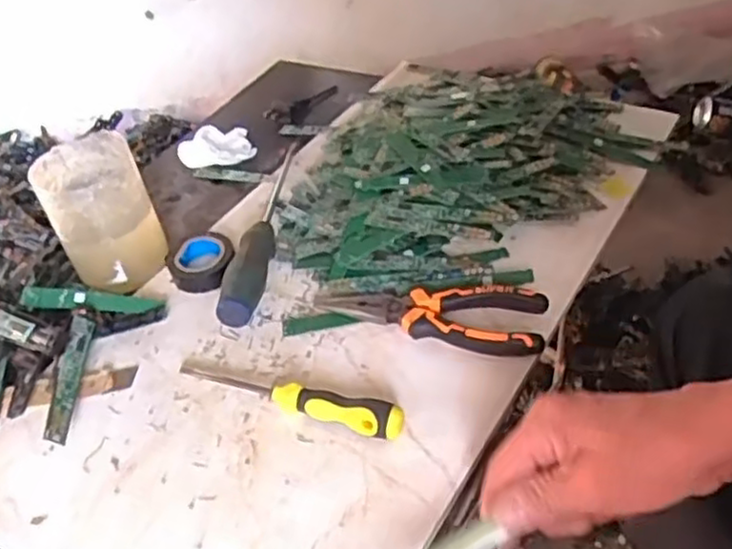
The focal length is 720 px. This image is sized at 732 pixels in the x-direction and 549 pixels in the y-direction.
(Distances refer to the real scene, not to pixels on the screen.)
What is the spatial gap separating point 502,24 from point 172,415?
108.3 centimetres

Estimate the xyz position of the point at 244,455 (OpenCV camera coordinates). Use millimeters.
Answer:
(-74, 110, 435)

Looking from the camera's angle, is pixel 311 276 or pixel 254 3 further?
pixel 254 3

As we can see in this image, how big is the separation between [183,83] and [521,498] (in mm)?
1135

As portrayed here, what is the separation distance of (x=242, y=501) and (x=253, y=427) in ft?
0.167

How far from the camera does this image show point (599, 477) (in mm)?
341

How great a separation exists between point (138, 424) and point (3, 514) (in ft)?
0.291

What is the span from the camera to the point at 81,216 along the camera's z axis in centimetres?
50.6

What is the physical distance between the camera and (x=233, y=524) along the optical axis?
0.402 metres

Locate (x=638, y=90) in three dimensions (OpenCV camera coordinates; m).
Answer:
(0.469, -0.318, 1.233)

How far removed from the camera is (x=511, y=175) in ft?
1.838

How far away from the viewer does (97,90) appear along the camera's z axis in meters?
1.302

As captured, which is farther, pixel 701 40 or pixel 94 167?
pixel 701 40

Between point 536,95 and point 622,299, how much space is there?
443 millimetres

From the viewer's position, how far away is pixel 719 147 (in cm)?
115.6

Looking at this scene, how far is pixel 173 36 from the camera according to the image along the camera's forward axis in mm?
1258

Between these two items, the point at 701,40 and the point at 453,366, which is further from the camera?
the point at 701,40

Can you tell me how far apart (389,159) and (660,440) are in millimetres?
328

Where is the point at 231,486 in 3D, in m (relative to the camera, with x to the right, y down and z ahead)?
(-0.079, 0.124, 0.420)

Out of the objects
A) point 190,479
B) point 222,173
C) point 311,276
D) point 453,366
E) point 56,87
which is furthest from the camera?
point 56,87

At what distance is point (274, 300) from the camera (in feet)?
1.743

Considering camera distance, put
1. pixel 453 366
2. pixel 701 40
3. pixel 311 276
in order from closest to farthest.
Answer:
1. pixel 453 366
2. pixel 311 276
3. pixel 701 40

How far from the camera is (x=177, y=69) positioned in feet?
4.257
